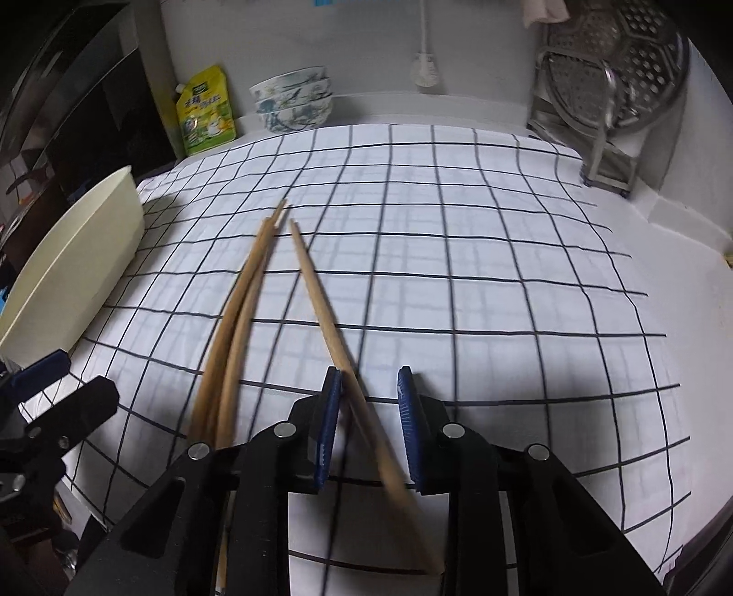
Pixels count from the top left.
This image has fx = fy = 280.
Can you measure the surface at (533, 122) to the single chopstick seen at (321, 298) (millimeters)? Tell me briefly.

They're about 472 mm apart.

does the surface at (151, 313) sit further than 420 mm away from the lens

No.

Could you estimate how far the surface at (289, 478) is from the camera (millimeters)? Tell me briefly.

64 mm from the camera.

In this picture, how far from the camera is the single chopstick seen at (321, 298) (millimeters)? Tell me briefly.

I'd estimate 162 mm.

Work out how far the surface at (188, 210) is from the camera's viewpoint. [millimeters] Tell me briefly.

Around 260 mm.

